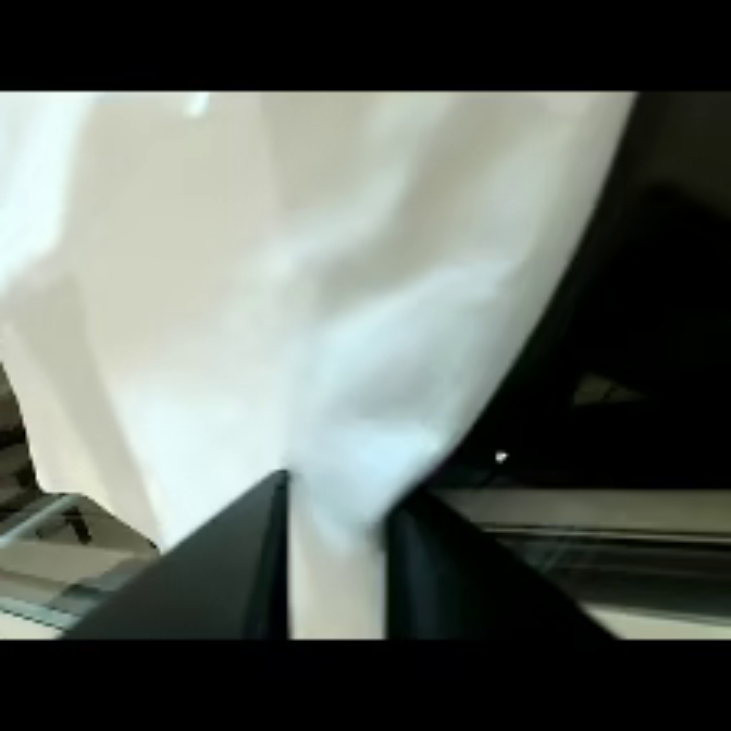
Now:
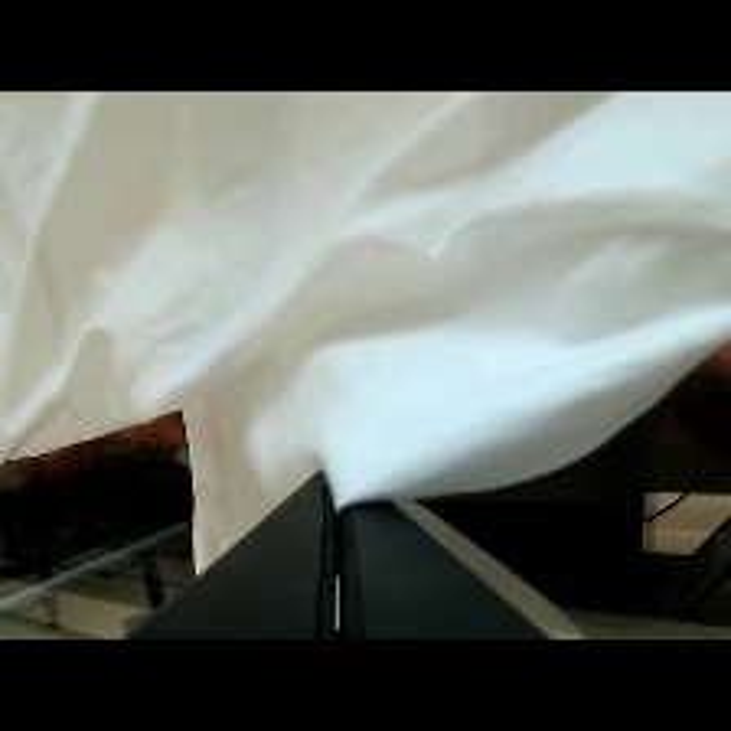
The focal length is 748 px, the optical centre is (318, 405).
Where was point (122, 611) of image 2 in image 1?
[58, 548]
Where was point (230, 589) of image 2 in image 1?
on the gripper
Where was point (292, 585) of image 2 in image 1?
on the gripper
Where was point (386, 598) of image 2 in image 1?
on the gripper
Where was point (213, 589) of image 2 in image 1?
on the gripper
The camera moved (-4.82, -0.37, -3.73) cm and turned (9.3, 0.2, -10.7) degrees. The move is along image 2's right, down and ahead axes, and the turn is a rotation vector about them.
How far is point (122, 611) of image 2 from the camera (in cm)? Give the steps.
In image 1: (58, 548)
Lens distortion: small
Corrected for the turn = (58, 548) rotated by (-9.3, -0.2, 10.7) degrees = (10, 624)
Parallax in x = 10 - 122 = -112 px
Pixels from centre = 10 - 318 = -308 px
Depth = (focal length · move right - pixels from centre · move ahead) / parallax = (748 · (-4.82) - (-308) · (-3.73)) / (-112) = (-3605.36 - 1148.84) / (-112) = -4754.2 / (-112) = 42.4 cm
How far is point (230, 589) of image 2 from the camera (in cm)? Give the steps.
In image 1: it moves with the camera, so can't triangulate
Depth by eye ≈ 10.9 cm
